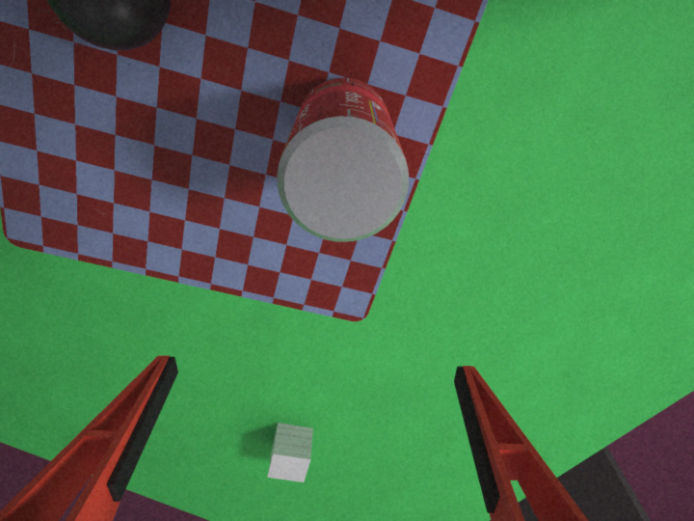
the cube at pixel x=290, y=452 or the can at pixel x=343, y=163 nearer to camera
The can.
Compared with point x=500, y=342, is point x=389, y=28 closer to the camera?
Yes.
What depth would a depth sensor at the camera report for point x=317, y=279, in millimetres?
395 millimeters.
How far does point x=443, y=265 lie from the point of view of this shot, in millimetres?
389 millimeters.
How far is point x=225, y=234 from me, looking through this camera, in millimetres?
373 millimeters.
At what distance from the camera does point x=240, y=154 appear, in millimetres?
339 millimeters.
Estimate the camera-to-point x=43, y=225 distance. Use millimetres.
368 millimeters.
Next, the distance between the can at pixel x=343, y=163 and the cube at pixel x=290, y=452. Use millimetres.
349 millimeters.
